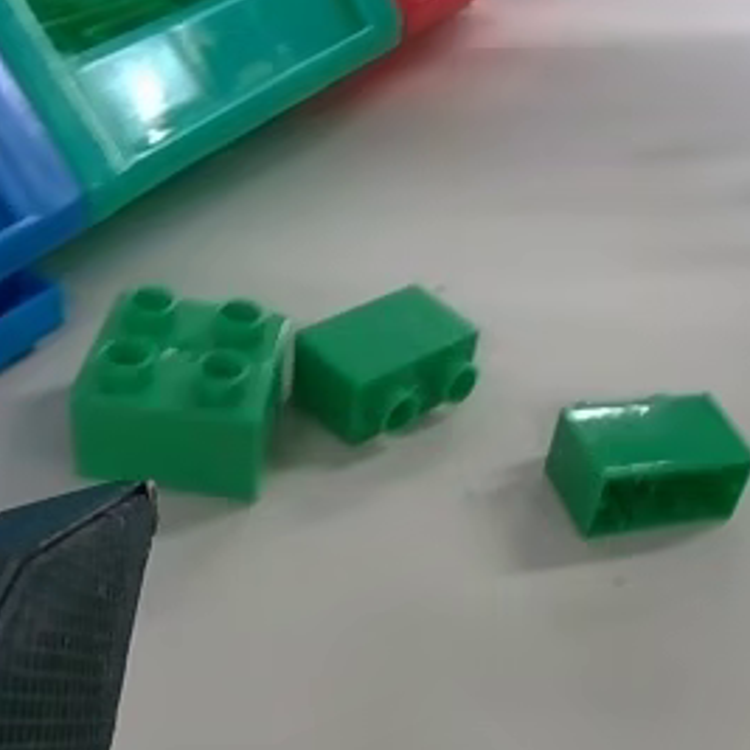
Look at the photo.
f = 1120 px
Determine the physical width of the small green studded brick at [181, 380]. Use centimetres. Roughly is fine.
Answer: Looks like 3 centimetres.
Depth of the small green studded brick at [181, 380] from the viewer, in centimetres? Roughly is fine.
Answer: Around 18 centimetres.
